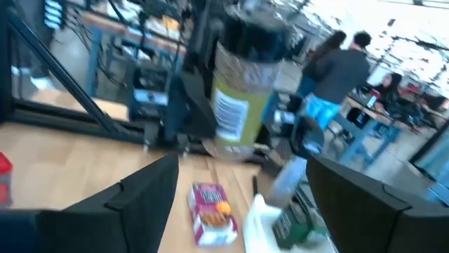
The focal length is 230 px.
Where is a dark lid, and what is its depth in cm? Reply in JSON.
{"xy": [255, 39], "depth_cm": 13.5}
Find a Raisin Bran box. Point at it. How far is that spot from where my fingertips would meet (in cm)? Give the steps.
Where the fingertips would meet: pixel (245, 164), depth ~ 10.9 cm
Raisin Bran box: pixel (215, 230), depth ~ 41.7 cm
Forward = object depth - fingertip depth = 41.7 - 10.9 = 30.8 cm
Right of the fingertips ~ -2.5 cm
Down from the fingertips ~ 17.5 cm
Total distance = sqrt(forward**2 + right**2 + down**2) = sqrt(30.8**2 + (-2.5)**2 + 17.5**2) = 35.5 cm
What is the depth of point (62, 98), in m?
0.633
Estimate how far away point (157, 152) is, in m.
0.601
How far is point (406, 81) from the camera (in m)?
3.474
